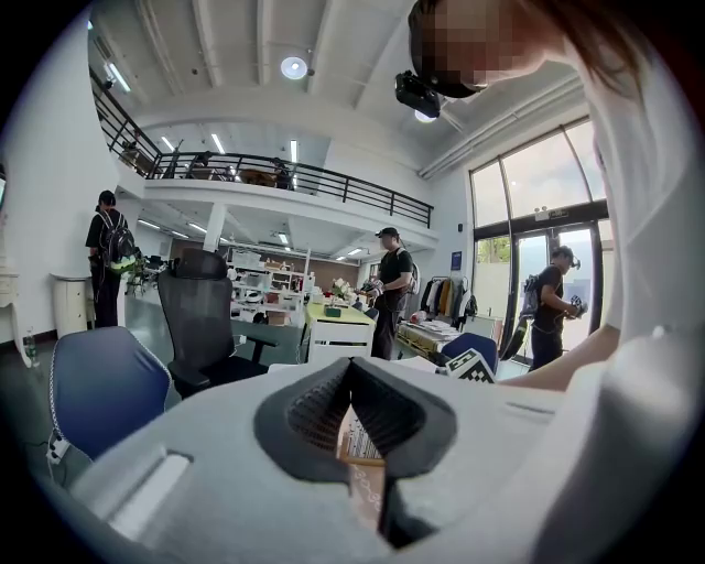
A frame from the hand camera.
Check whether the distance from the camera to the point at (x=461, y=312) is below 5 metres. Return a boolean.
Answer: True
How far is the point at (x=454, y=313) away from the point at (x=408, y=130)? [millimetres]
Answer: 5217 millimetres
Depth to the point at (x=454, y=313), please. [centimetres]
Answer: Maybe 311.2 centimetres.
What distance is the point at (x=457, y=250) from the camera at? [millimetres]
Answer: 3606 millimetres from the camera.
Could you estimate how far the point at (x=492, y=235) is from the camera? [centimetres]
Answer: Roughly 297.2 centimetres.
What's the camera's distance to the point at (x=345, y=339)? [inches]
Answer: 35.9 inches.
